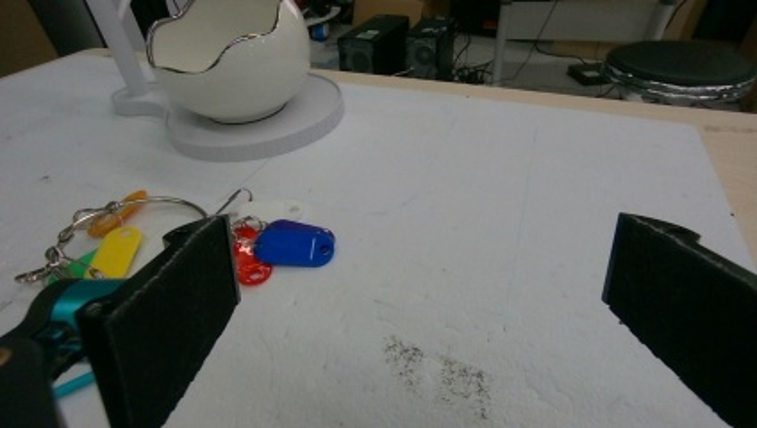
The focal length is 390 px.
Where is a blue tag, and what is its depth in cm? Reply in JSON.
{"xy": [293, 245], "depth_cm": 22.5}
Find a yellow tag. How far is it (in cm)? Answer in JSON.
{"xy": [116, 252], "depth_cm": 23.2}
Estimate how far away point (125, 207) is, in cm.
26.5
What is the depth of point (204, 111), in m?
0.32
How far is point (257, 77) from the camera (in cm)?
29.9
